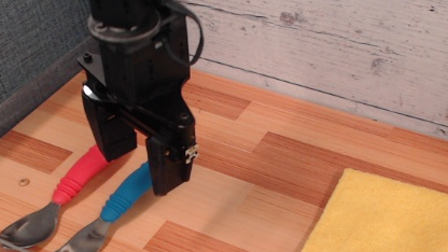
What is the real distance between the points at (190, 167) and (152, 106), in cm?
5.3
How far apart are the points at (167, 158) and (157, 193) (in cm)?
3.7
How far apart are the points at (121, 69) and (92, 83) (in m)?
0.054
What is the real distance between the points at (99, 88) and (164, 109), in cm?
6.4
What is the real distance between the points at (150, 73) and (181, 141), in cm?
4.3
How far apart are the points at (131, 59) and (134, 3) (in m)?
0.033
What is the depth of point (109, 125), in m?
0.436
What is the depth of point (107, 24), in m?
0.360
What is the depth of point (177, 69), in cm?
40.0
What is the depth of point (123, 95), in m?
0.391
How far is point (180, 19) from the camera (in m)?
0.382
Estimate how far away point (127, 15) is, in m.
0.354
